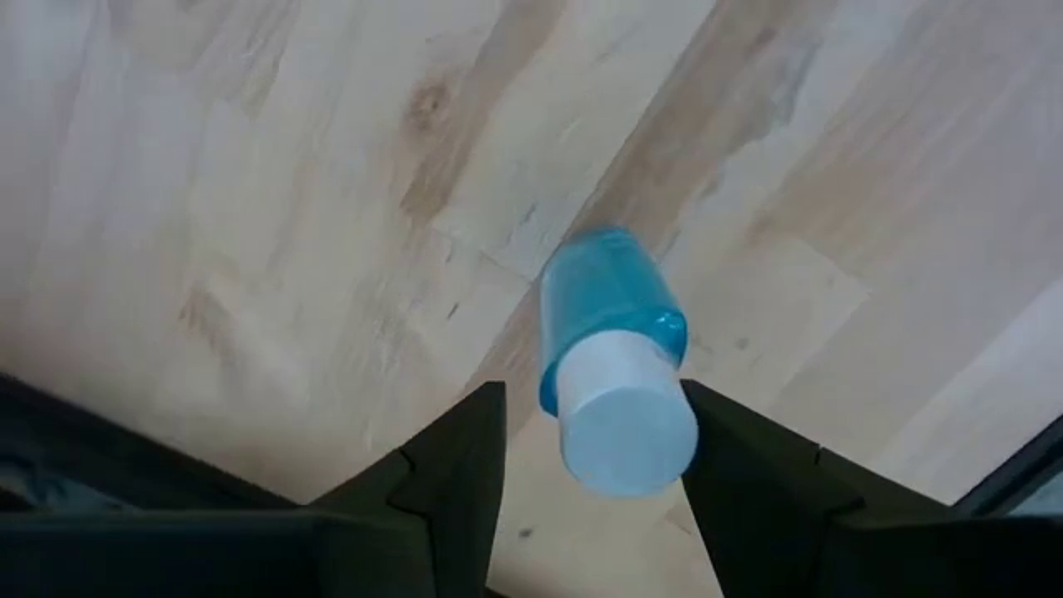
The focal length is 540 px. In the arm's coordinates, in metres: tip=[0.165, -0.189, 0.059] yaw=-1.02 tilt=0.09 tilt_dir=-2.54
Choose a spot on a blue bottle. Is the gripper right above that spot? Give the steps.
Blue bottle: pixel (613, 364)
Where the gripper would land: (585, 397)
Offset right in the image ≈ 0.004 m
Offset up in the image ≈ 0.014 m
Image right, in the arm's axes = (cos(yaw), sin(yaw)) = (cos(-1.02), sin(-1.02)) = (0.523, -0.852)
Image up, in the arm's axes = (-sin(yaw), cos(yaw)) = (0.852, 0.523)
Move = offset right · image right + offset up · image up = 0.004 · (0.523, -0.852) + 0.014 · (0.852, 0.523) = (0.014, 0.004) m
Goal = tip + move = (0.165, -0.189) + (0.014, 0.004) = (0.179, -0.185) m
Length of the move = √(0.014² + 0.004²) = 0.015 m
Lined up (within 0.02 m)? 0.015 < 0.02, so yes
